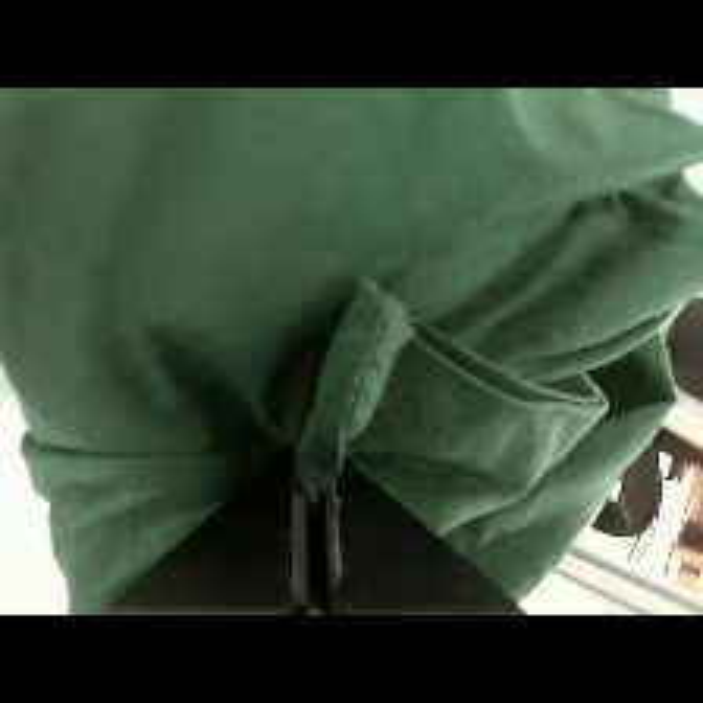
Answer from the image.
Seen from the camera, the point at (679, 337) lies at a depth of 26 inches.
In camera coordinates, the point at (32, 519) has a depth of 8 inches.
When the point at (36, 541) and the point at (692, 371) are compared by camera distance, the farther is the point at (692, 371).
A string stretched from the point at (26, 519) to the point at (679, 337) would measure 24 inches.
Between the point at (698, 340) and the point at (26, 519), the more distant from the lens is the point at (698, 340).
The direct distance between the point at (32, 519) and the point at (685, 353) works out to 24 inches.
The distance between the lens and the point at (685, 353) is 26 inches.
